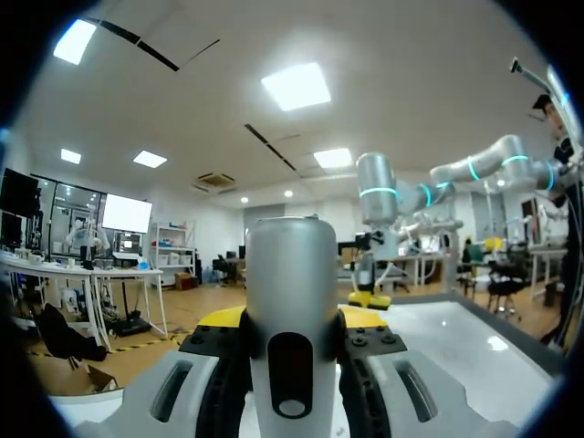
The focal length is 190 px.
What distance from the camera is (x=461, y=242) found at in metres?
3.220

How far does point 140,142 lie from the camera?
2.166 metres

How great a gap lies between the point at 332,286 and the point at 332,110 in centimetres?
251.4

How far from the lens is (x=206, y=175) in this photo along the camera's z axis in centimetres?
384.1

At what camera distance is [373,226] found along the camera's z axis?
1.513ft

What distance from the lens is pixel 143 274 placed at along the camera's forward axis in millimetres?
1280

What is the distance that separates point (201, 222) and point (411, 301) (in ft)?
17.502

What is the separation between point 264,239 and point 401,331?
474 millimetres

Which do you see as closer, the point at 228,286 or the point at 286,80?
the point at 286,80

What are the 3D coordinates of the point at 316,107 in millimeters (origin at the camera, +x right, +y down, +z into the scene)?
(238, -1443, 2029)

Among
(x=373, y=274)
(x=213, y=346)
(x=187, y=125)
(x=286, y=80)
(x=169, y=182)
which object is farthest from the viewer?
(x=169, y=182)

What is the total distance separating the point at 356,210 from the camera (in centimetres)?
496.3

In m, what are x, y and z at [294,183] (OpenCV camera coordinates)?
(-0.054, -0.983, 4.469)

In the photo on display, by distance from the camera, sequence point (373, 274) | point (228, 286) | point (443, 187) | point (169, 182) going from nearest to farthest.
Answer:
point (373, 274)
point (443, 187)
point (169, 182)
point (228, 286)

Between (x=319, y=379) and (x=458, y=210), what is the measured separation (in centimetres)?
533.5

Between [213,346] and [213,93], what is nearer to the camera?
[213,346]

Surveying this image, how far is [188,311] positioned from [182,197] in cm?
323.5

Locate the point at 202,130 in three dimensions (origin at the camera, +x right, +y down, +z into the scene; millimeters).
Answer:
(-1359, -1366, 2304)

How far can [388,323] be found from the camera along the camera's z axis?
44.2 cm

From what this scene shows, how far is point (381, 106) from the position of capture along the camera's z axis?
188.9cm

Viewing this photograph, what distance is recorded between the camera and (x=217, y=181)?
420.8 cm

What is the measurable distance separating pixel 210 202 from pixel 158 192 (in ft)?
5.418

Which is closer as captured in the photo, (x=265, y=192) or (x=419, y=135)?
(x=419, y=135)
